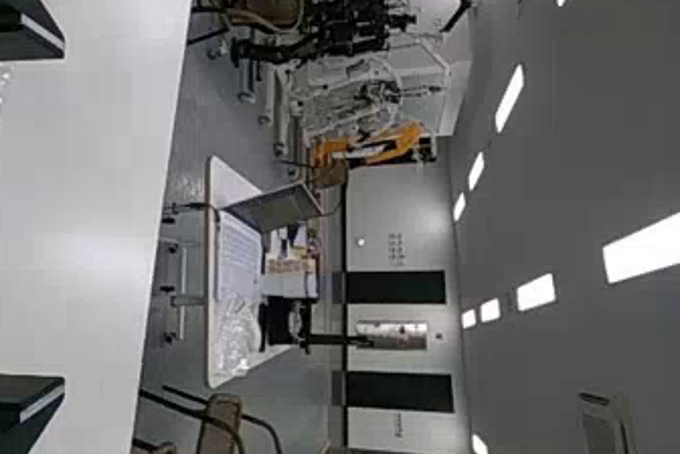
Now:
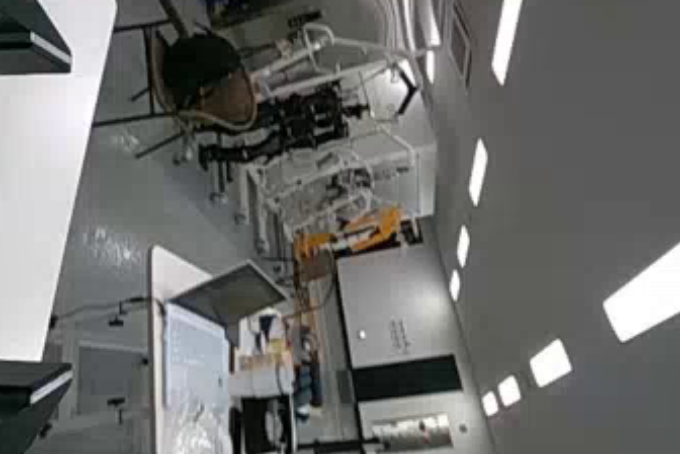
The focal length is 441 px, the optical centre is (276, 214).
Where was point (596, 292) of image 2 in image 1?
[598, 237]
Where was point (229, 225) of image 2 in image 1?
[254, 127]
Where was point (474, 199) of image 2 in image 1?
[498, 126]
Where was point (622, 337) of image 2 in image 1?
[611, 279]
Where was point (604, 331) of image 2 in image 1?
[596, 272]
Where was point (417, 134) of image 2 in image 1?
[456, 52]
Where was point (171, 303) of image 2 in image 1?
[223, 210]
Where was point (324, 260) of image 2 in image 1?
[340, 170]
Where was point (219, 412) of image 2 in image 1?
[253, 307]
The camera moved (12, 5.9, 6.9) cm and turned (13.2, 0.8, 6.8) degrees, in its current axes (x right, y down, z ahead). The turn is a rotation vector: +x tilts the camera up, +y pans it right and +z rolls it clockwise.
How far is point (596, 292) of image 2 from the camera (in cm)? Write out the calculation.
Match in image 1: (598, 237)
Lens distortion: small
Corrected for the turn = (598, 237) rotated by (-13.2, -0.8, -6.8) degrees = (604, 301)
Disparity in y = 301 - 292 = 9 px, too small to triangulate
Depth: about 324.9 cm
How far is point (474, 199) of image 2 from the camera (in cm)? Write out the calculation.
Match in image 1: (498, 126)
Lens distortion: small
Corrected for the turn = (498, 126) rotated by (-13.2, -0.8, -6.8) degrees = (479, 204)
Disparity in x = 479 - 474 = 5 px, too small to triangulate
Depth: about 603.0 cm
